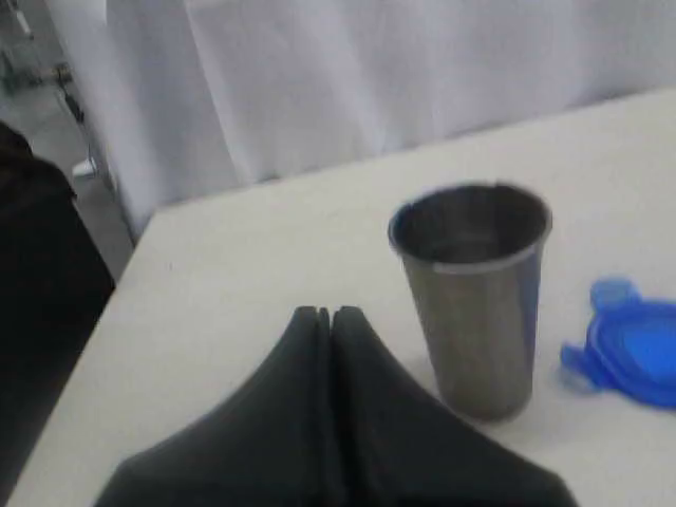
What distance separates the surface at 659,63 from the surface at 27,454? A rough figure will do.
78 cm

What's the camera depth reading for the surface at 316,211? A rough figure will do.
61 cm

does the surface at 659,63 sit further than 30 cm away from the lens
yes

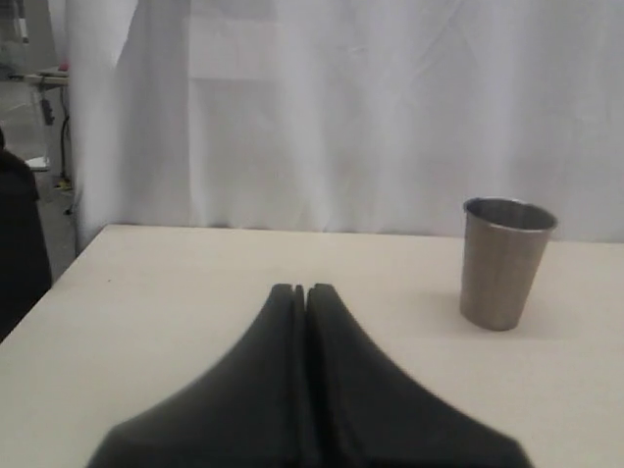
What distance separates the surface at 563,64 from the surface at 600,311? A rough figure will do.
31 cm

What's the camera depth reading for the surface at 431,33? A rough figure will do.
59 cm

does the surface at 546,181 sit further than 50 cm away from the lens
yes

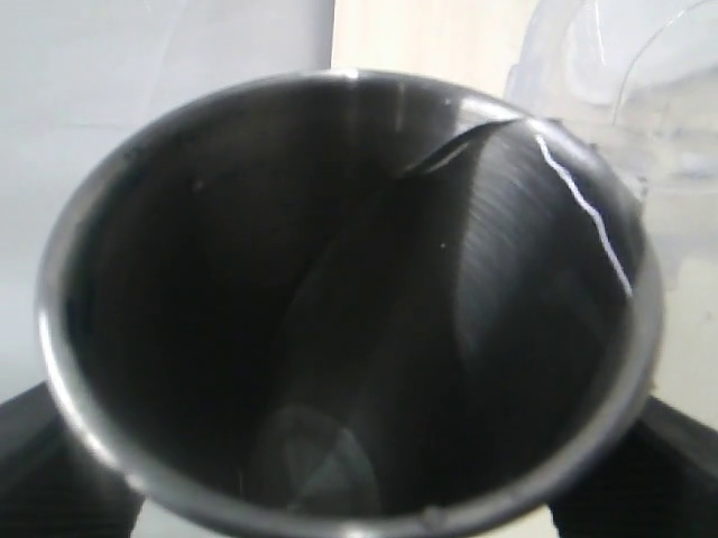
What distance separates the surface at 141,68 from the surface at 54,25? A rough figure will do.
7 cm

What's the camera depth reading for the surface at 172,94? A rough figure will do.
48 cm

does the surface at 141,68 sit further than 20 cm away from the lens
yes

